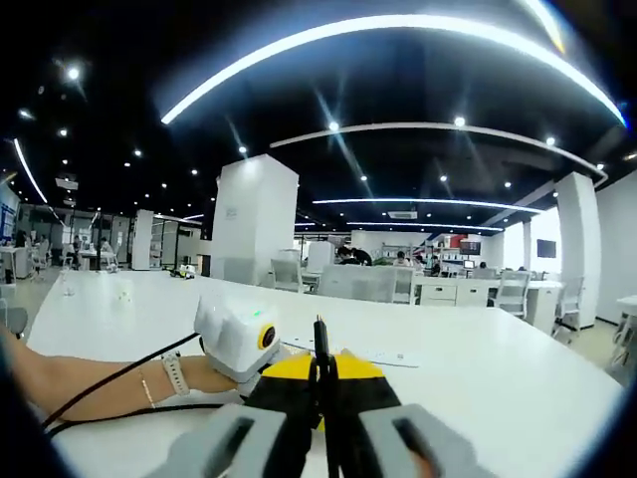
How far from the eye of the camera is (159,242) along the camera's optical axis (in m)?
5.972

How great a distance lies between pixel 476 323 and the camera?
1.759 feet

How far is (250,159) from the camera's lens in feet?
9.797

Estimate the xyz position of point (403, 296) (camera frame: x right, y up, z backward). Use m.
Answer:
(0.872, -0.444, -2.071)

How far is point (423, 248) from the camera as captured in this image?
481.5 cm

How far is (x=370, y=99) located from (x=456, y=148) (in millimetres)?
1728

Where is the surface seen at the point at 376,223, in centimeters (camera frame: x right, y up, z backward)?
(140.4, 77.5, -513.4)

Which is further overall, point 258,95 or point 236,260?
point 236,260

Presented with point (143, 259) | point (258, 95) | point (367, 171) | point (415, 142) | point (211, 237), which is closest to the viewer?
point (258, 95)

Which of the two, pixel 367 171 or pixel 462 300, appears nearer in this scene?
pixel 462 300

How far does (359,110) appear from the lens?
229.6 cm

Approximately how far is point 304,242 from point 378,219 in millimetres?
2048

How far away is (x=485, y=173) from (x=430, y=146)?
1489 mm

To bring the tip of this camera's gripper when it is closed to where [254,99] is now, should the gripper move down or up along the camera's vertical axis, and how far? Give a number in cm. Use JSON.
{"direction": "up", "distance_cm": 209.2}

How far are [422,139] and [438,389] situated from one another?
3468 millimetres

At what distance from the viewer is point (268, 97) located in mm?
2086

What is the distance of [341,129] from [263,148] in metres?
1.651

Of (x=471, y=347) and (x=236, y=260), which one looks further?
(x=236, y=260)

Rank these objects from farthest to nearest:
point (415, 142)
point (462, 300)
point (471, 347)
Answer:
point (415, 142), point (462, 300), point (471, 347)

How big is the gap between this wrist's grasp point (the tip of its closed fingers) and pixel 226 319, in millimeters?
100

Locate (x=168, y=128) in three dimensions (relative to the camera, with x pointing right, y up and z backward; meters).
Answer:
(-2.489, 2.051, -2.280)

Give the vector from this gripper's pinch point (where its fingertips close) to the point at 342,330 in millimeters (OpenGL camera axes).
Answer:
(48, -149, -412)

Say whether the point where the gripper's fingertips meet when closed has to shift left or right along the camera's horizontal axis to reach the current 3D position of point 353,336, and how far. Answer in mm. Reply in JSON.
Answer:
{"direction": "right", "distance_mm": 71}

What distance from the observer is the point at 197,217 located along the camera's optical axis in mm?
5761

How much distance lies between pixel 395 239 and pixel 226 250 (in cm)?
389.3

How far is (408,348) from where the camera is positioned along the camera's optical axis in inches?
16.10

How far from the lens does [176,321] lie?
1.469 ft
